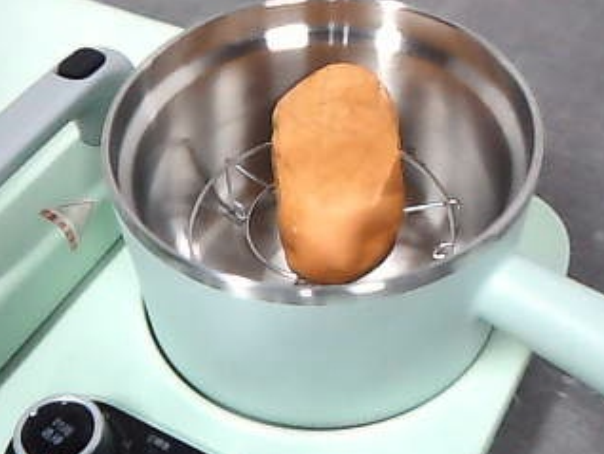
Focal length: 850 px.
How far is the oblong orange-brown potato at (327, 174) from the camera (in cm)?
30.1
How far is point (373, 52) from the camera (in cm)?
35.7
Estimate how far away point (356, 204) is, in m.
0.294
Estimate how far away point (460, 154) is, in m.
0.348
